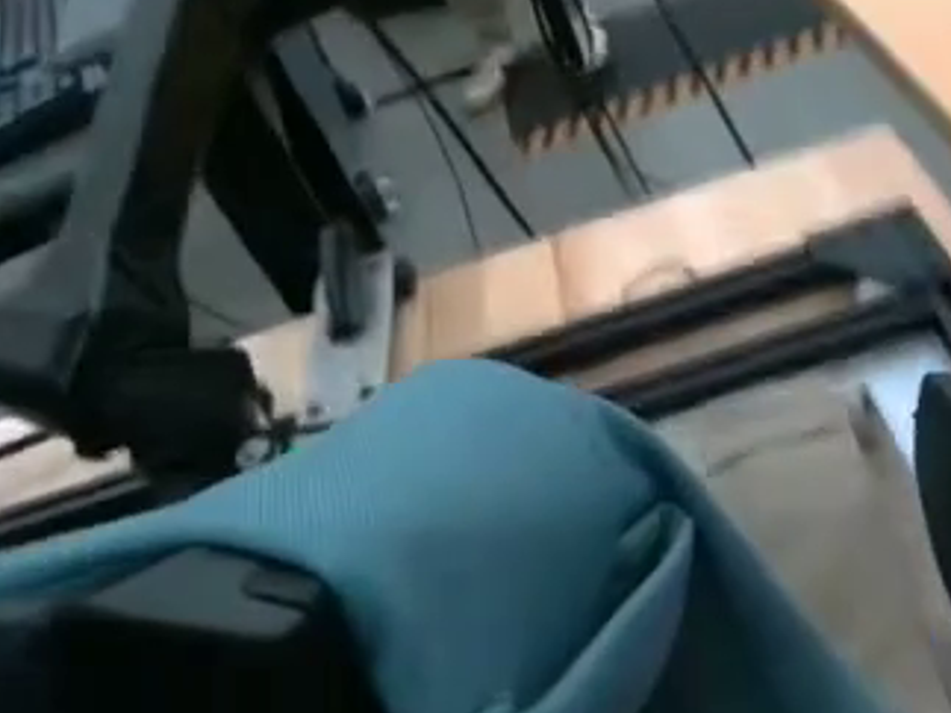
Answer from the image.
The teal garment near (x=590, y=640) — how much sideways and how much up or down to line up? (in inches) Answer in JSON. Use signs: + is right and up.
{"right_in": -0.5, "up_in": -0.7}

